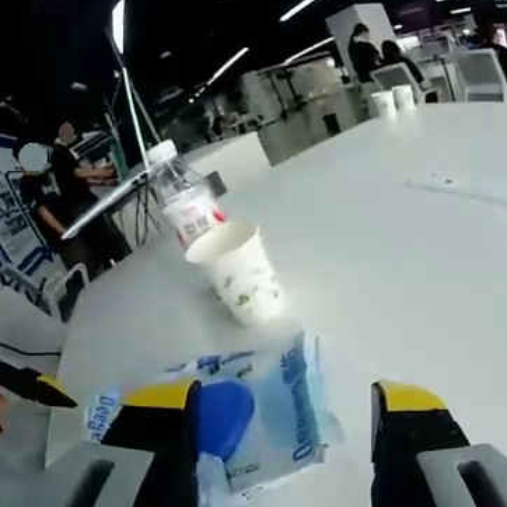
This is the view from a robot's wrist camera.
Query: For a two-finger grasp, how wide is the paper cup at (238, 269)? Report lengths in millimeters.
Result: I'd estimate 52 millimeters.
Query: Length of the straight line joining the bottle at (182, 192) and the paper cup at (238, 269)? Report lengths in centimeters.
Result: Somewhere around 11.1 centimeters.
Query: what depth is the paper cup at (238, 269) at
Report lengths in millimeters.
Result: The paper cup at (238, 269) sits about 225 millimeters away.
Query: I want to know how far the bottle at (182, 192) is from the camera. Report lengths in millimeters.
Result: Its depth is about 277 millimeters.
